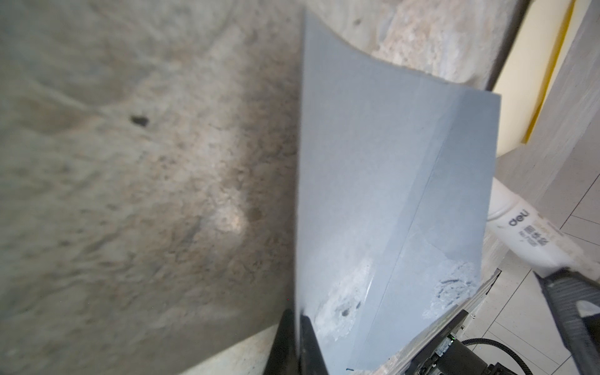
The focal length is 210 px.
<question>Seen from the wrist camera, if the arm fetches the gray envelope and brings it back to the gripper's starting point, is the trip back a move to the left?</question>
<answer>yes</answer>
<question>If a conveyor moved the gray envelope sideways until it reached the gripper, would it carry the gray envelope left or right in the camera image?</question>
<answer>left</answer>
